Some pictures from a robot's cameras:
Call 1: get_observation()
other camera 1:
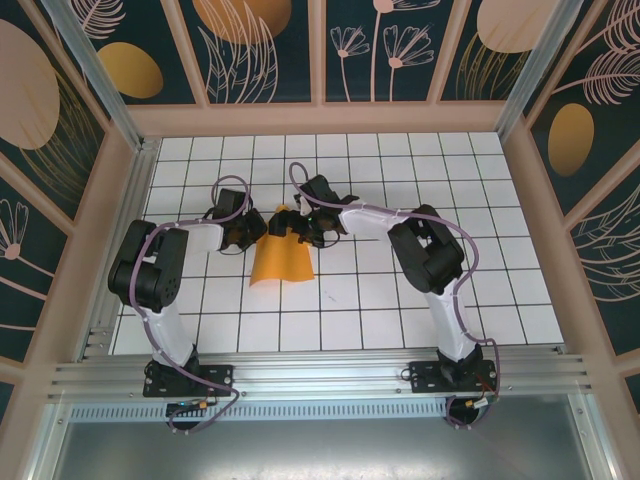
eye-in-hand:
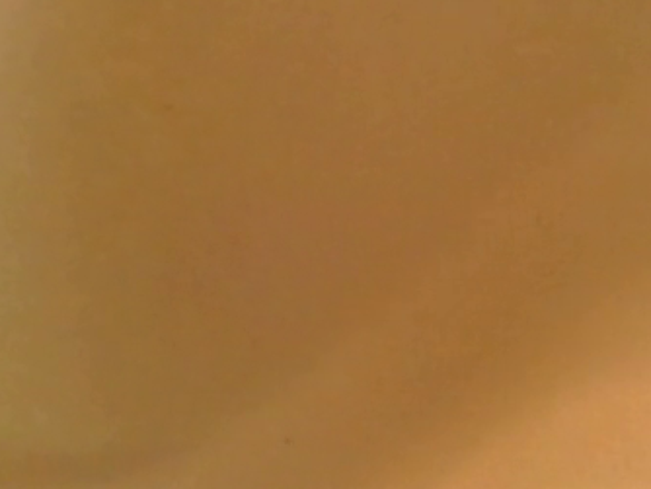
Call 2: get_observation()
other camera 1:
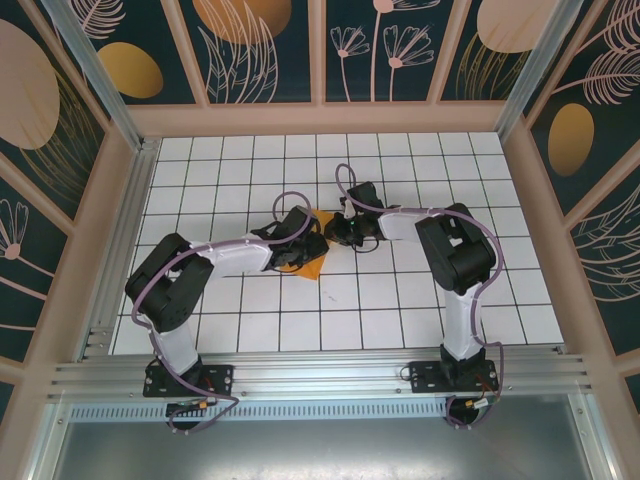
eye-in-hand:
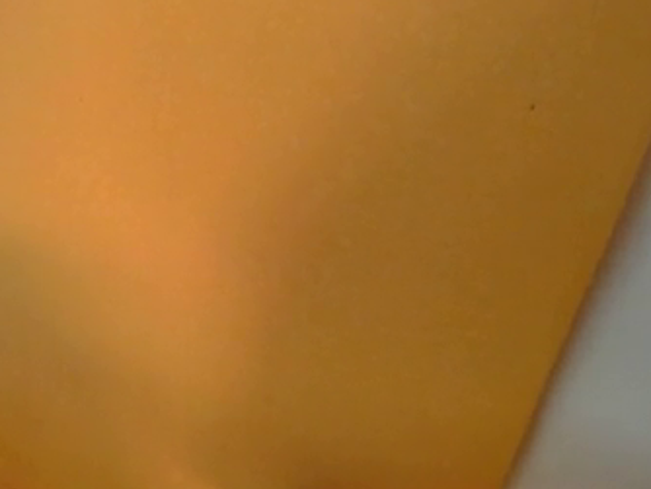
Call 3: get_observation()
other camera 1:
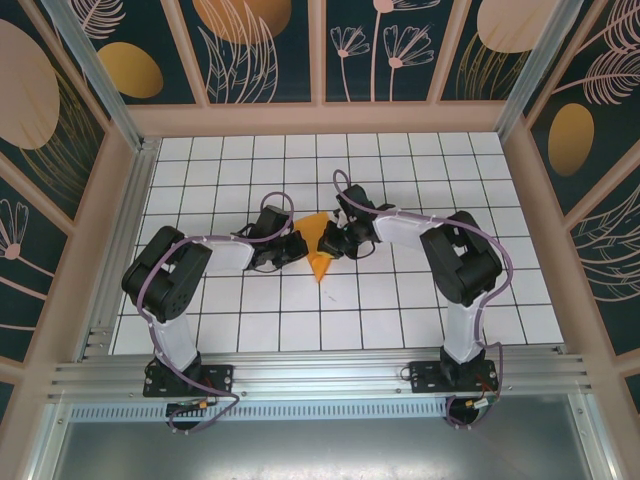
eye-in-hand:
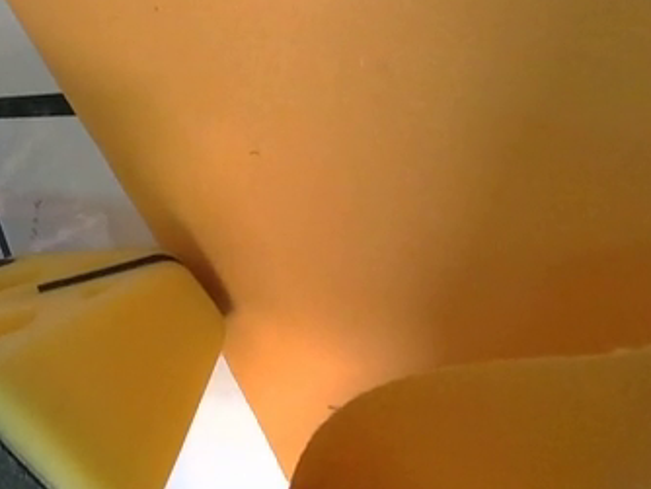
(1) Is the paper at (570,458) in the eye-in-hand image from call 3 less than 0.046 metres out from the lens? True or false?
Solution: False
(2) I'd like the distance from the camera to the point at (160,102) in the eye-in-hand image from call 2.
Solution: 0.097 metres
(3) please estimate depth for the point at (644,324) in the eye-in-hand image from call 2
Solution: 0.066 metres
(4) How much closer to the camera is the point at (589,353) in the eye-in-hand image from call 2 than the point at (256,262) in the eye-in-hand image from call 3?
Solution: 0.045 metres
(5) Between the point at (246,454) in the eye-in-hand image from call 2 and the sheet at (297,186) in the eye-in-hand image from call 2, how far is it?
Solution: 0.036 metres
